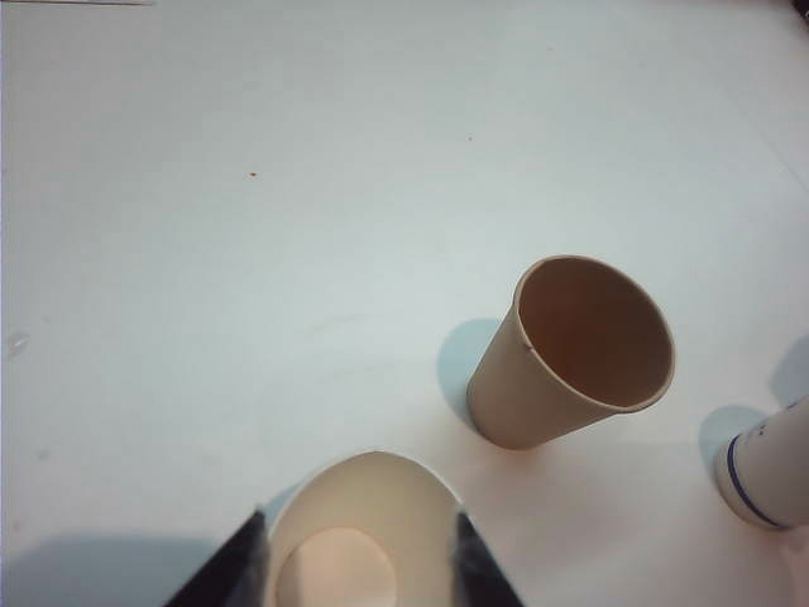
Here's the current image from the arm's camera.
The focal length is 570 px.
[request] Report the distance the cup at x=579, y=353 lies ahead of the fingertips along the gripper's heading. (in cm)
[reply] 18.8cm.
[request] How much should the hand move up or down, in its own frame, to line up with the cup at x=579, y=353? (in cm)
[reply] Down 8.9cm.
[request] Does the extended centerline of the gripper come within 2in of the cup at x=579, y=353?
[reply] No.
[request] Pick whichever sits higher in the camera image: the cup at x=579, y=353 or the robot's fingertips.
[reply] The cup at x=579, y=353.
